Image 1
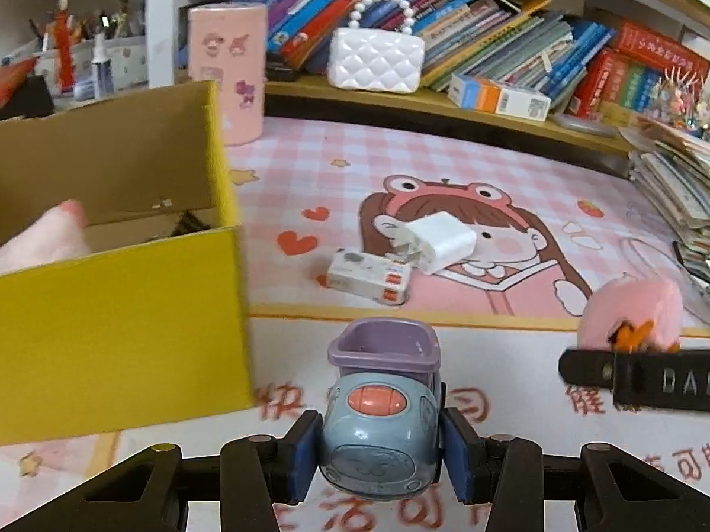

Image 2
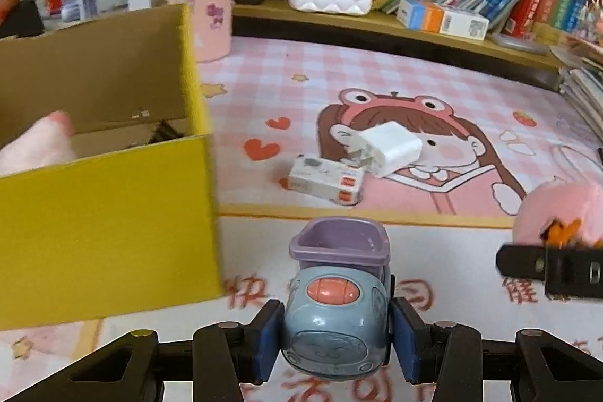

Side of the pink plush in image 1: left.
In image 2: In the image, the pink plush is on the left.
